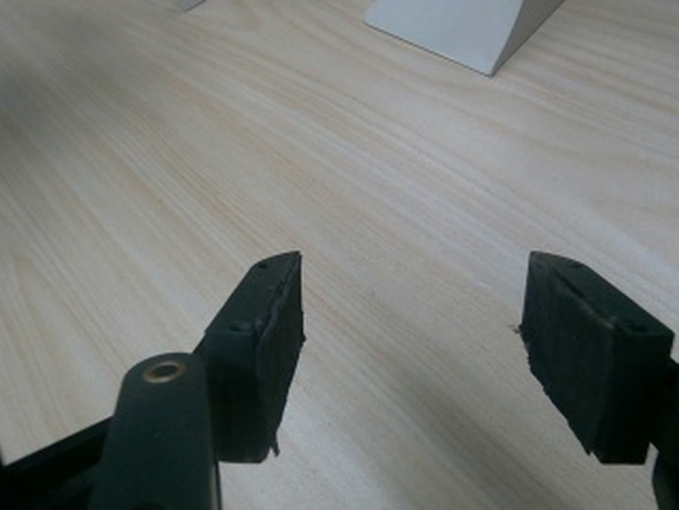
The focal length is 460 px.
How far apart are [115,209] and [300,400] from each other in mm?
135

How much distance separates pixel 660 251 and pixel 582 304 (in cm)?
10.0

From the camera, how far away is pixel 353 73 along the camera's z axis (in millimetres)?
226

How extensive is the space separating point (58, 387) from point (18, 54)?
0.25 metres

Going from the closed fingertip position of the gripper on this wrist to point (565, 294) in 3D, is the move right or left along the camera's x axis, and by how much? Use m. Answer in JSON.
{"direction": "right", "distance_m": 0.023}

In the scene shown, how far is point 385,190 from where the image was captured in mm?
189

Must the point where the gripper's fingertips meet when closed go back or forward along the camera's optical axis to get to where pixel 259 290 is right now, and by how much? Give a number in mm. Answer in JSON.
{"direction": "back", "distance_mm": 26}

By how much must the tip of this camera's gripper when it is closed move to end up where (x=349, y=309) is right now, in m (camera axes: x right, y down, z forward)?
(-0.013, 0.013, 0.059)

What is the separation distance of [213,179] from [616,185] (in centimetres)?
17.0

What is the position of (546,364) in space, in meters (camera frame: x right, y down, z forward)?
(0.041, 0.022, 0.088)

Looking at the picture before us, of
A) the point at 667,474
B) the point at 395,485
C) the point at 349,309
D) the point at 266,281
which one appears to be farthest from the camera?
the point at 349,309

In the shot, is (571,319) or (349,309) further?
(349,309)

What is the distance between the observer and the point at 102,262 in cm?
21.4

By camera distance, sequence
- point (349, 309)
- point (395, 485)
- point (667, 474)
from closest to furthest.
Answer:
point (667, 474)
point (395, 485)
point (349, 309)

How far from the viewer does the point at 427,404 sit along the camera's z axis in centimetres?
14.7

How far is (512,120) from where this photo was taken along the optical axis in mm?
188

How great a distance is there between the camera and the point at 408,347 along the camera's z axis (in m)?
0.16

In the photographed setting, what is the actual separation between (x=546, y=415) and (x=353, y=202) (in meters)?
0.11

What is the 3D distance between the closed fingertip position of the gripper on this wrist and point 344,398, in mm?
63

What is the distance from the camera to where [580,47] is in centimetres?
19.5

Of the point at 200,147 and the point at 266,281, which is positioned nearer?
the point at 266,281

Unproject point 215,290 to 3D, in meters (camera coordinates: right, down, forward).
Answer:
(-0.050, 0.014, 0.191)

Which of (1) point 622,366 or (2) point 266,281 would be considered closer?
(1) point 622,366

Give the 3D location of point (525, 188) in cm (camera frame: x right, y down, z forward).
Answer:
(7.1, -2.6, 17.2)

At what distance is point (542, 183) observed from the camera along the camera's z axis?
0.17m

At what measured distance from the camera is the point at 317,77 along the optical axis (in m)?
0.23

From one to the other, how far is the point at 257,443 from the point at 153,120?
0.22 m
